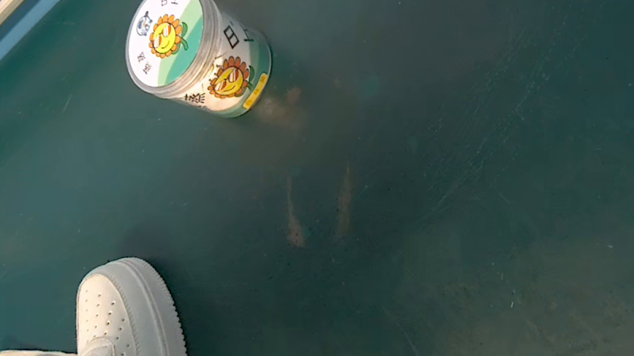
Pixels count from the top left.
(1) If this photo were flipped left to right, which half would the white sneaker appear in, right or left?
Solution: right
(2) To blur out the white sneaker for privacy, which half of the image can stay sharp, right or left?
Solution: right
